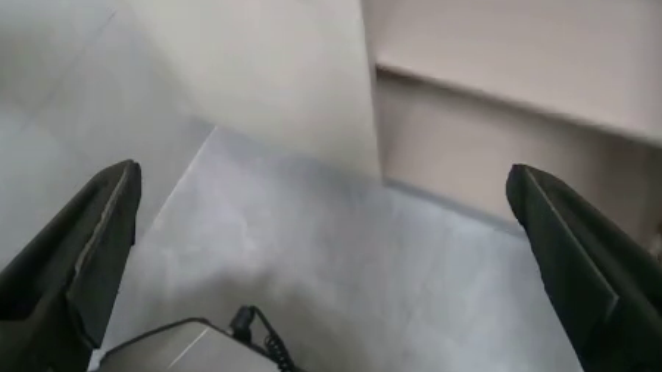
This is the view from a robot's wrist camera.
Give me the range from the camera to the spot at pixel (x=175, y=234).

Roughly 995 millimeters

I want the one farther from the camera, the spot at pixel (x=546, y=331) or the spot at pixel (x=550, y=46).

The spot at pixel (x=546, y=331)

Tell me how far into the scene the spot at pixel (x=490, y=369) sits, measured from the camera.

Roughly 797 millimeters

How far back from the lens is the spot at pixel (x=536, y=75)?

Roughly 551 millimeters

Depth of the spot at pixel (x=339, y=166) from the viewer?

Roughly 820 millimeters

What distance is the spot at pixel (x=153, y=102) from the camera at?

Roughly 869 millimeters

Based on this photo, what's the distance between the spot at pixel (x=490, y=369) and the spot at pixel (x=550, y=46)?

Roughly 510 millimeters

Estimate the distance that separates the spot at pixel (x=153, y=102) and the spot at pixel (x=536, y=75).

Roughly 636 millimeters

